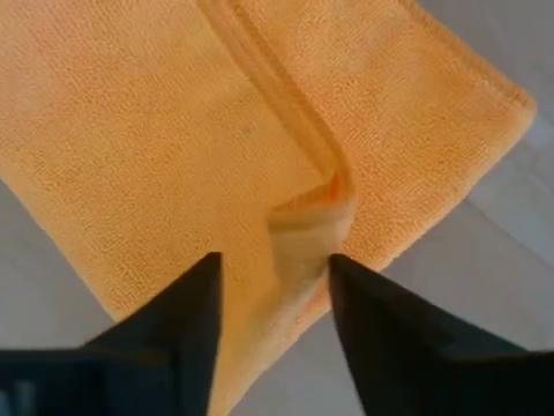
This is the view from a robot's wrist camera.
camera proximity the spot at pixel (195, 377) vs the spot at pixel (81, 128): the spot at pixel (195, 377)
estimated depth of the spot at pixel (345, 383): 6.3 inches
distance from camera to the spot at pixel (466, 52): 6.0 inches
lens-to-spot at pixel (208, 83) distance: 6.0 inches
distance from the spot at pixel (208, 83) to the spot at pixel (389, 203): 3.4 inches
